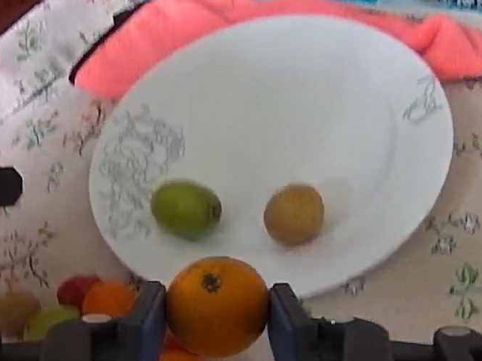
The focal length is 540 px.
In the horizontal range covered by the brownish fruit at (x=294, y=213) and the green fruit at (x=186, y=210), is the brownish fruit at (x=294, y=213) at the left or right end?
right
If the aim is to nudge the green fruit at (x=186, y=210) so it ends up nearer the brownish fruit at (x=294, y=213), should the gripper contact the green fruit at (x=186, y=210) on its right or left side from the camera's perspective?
left
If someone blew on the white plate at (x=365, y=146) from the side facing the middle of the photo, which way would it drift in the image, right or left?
right
